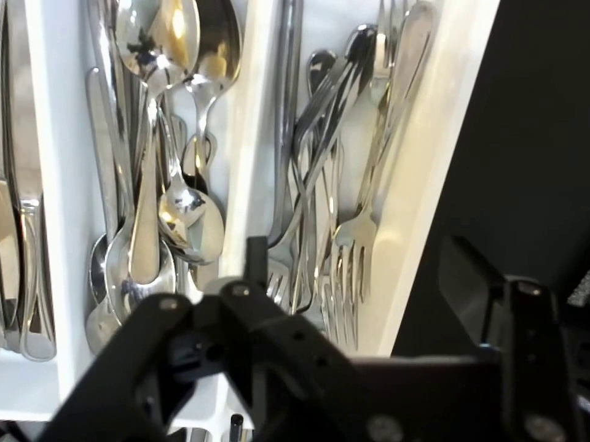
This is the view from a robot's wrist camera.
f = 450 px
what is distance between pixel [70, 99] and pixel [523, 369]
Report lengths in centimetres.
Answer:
The distance is about 21.7cm.
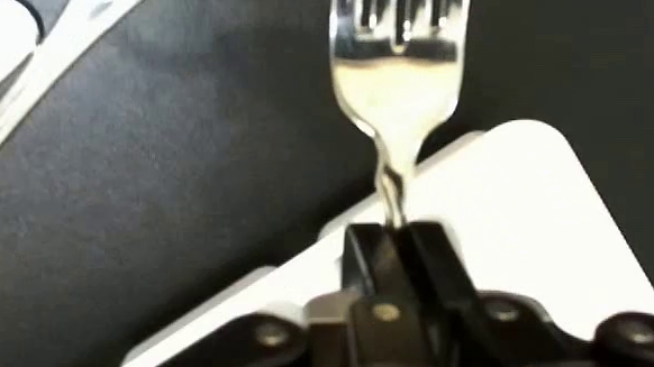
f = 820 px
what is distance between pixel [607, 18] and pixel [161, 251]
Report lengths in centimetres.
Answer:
The distance is about 18.4cm.
